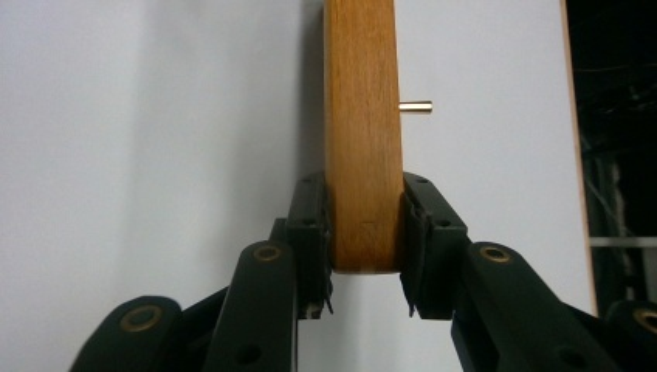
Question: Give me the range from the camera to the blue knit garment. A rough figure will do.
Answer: No blue knit garment in view, so I can't say.

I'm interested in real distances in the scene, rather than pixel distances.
Question: What's the length of the vector from the spot at (x=428, y=175) to the spot at (x=364, y=59)? A rough figure will do.
Answer: 159 mm

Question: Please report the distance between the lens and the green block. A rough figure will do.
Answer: I can't answer that: there isn't a green block in the photo.

Question: Locate the block with one point.
Answer: (x=363, y=130)

